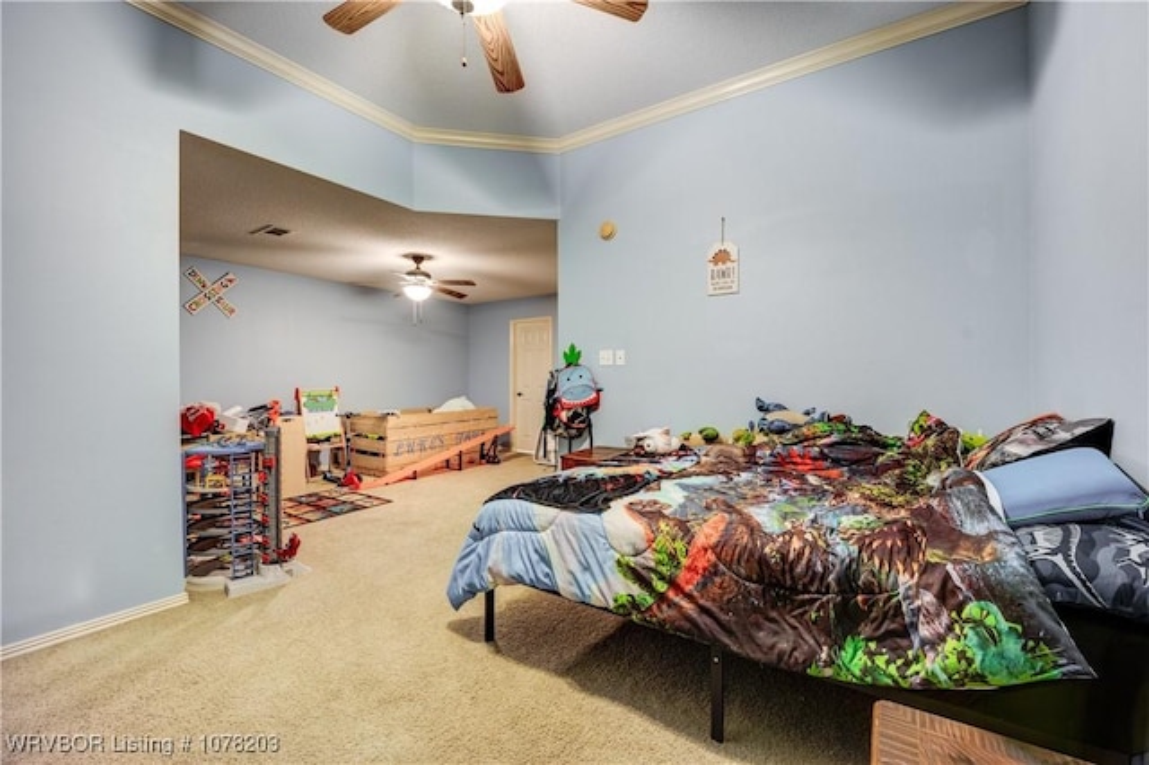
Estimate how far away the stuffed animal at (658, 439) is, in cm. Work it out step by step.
Opposite edges: (627, 441), (683, 441)
True size ~ 31.9 cm
Size in the image = 683 - 627 = 56 px
Focal length ~ 500 px
Depth = focal length * true size / size in the image = 500 * 31.9 / 56 = 284.8 cm
